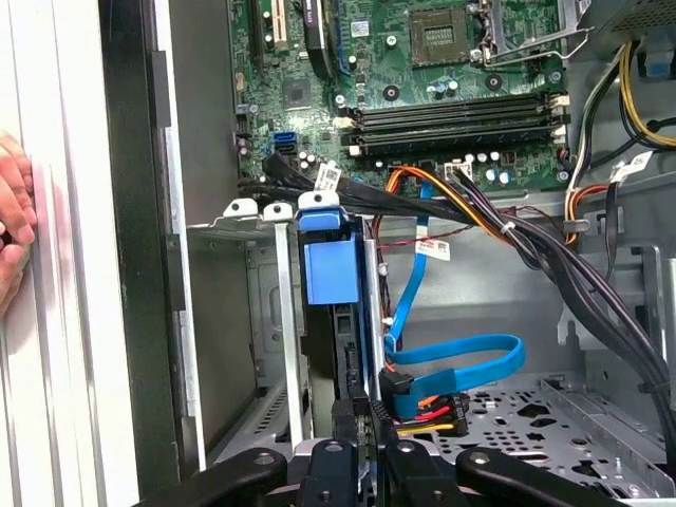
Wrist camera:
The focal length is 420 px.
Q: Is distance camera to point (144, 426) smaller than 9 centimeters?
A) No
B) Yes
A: A
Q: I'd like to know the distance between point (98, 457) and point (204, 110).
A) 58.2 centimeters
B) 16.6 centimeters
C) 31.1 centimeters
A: C
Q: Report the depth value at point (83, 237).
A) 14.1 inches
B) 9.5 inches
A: A
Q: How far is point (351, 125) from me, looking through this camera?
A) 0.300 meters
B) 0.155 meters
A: A
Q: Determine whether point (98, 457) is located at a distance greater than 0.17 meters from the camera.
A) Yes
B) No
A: A
